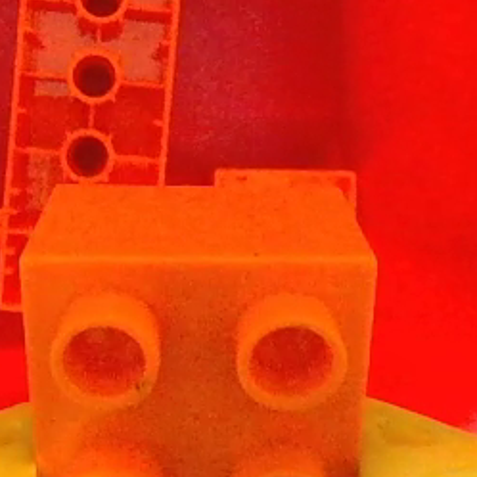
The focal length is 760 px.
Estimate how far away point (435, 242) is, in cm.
12.4
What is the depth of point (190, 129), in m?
0.172
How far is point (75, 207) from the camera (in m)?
0.077
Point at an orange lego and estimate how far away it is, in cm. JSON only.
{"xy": [198, 311], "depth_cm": 6.8}
